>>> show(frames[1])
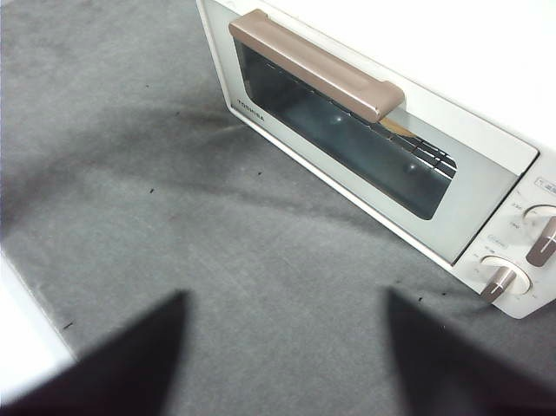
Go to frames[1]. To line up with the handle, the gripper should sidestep right.
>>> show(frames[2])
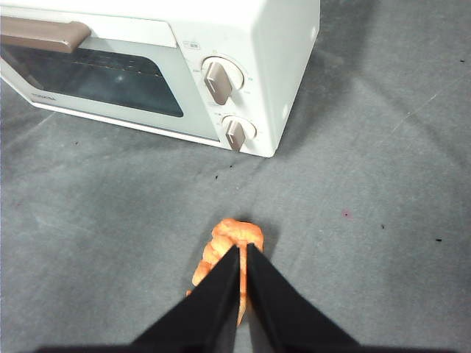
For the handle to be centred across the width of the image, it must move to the right.
